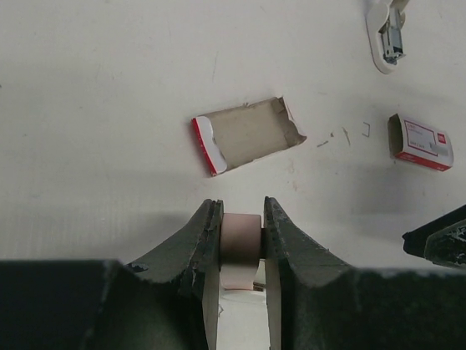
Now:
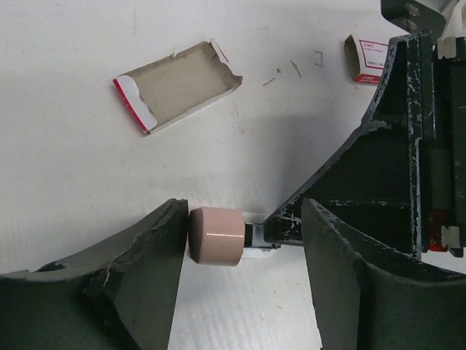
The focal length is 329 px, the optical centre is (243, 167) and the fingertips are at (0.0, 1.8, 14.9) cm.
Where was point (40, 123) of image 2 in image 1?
[117, 147]
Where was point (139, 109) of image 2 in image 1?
[211, 151]
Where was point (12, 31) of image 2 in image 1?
[106, 54]
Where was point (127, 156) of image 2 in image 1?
[191, 194]
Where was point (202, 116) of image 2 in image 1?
[262, 167]
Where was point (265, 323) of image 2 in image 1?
out of view
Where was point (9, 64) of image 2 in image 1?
[98, 85]
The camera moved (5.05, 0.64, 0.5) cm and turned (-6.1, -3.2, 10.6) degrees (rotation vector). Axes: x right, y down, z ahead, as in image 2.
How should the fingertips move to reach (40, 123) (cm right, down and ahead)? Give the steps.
In image 1: (117, 147)
Lens distortion: small
Corrected for the turn = (117, 147) rotated by (6.1, 3.2, -10.6) degrees = (132, 134)
Shift in x = 132 - 40 = 92 px
Pixels from centre = 132 - 243 = -111 px
Depth = (focal length * move right - pixels from centre * move ahead) / shift = (329 * 5.05 - (-111) * 0.5) / 92 = (1661.45 - (-55.5)) / 92 = 1716.95 / 92 = 18.7 cm
Right of the camera ≈ -11.7 cm
Down from the camera ≈ -2.5 cm
From the fingertips = (right, down, depth) - fingertips = (-11.7, -2.5, 18.7) - (0.0, 1.8, 14.9) = (-11.7, -4.3, 3.8) cm
If I closed now, would that point be between the fingertips? no
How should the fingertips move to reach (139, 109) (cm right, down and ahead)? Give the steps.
In image 1: (211, 151)
Lens distortion: small
Corrected for the turn = (211, 151) rotated by (6.1, 3.2, -10.6) degrees = (223, 120)
Shift in x = 223 - 139 = 84 px
Pixels from centre = 223 - 243 = -20 px
Depth = (focal length * move right - pixels from centre * move ahead) / shift = (329 * 5.05 - (-20) * 0.5) / 84 = (1661.45 - (-10)) / 84 = 1671.45 / 84 = 19.9 cm
Right of the camera = (x - centre x) * depth / focal length = (139 - 243) * 19.9 / 329 = -6.3 cm
Down from the camera = (y - centre y) * depth / focal length = (109 - 167) * 19.9 / 329 = -3.5 cm
From the fingertips = (right, down, depth) - fingertips = (-6.3, -3.5, 19.9) - (0.0, 1.8, 14.9) = (-6.3, -5.3, 5.0) cm
If I closed now, would that point be between the fingertips? no
